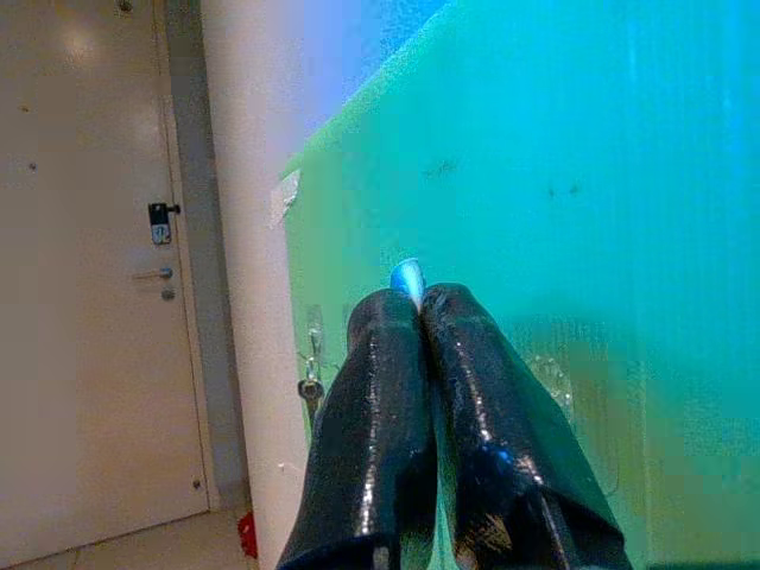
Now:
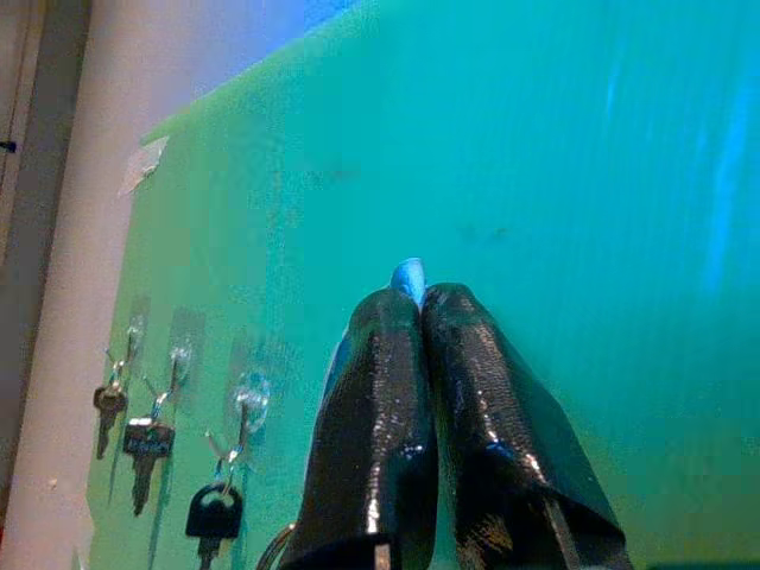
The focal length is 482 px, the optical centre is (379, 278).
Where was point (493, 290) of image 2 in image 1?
[578, 231]
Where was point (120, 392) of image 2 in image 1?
[316, 381]
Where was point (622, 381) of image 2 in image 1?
[685, 277]
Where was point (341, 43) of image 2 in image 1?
[419, 62]
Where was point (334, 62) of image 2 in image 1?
[417, 79]
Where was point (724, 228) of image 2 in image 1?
[735, 144]
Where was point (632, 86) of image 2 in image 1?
[647, 48]
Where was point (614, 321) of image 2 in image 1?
[670, 233]
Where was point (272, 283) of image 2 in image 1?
hidden
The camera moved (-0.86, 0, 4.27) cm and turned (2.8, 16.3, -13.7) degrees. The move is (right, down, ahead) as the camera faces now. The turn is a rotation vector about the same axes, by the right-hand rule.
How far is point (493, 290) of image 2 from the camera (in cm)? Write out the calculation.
Same point in image 1: (578, 231)
Lens distortion: small
With the camera's turn undone = (578, 231) rotated by (-2.8, -16.3, 13.7) degrees = (434, 286)
Shift in x = 434 - 493 = -59 px
Pixels from centre = 434 - 379 = 55 px
Depth = (focal length × move right - pixels from centre × move ahead) / shift = (482 × (-0.86) - 55 × 4.27) / (-59) = (-414.52 - 234.85) / (-59) = -649.37 / (-59) = 11.0 cm
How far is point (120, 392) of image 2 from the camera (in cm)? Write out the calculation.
Same point in image 1: (316, 381)
Lens distortion: small
With the camera's turn undone = (316, 381) rotated by (-2.8, -16.3, 13.7) degrees = (138, 379)
Shift in x = 138 - 120 = 18 px
Pixels from centre = 138 - 379 = -241 px
Depth = (focal length × move right - pixels from centre × move ahead) / shift = (482 × (-0.86) - (-241) × 4.27) / 18 = (-414.52 - (-1029.07)) / 18 = 614.55 / 18 = 34.1 cm
